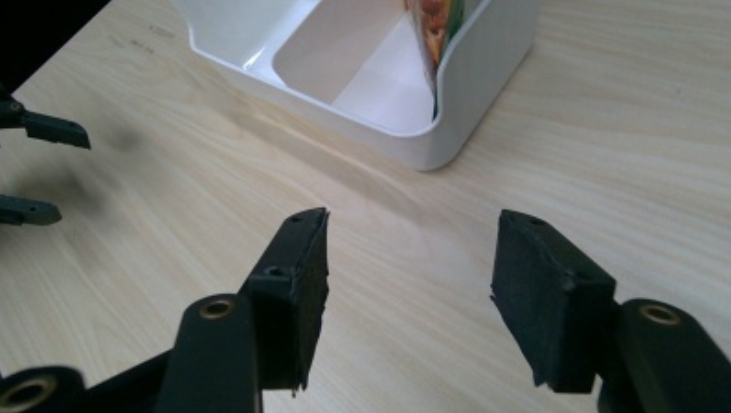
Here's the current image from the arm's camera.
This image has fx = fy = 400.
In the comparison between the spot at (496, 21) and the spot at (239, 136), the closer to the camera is the spot at (496, 21).
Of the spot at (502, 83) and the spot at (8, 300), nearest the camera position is the spot at (502, 83).
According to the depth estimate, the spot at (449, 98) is eighteen centimetres from the camera.
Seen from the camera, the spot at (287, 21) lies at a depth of thirty-five centimetres.
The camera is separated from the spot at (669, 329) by six centimetres.
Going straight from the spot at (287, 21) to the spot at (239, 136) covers twelve centimetres.
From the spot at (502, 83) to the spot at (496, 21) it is six centimetres.
